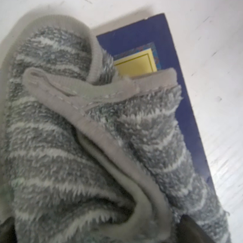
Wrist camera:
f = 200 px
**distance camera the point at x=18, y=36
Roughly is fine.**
around 10 cm

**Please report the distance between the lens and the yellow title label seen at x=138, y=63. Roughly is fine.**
around 11 cm

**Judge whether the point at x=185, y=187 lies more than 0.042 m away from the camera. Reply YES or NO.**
YES

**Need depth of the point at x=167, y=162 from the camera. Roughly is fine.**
around 9 cm

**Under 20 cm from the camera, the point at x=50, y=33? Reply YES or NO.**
YES

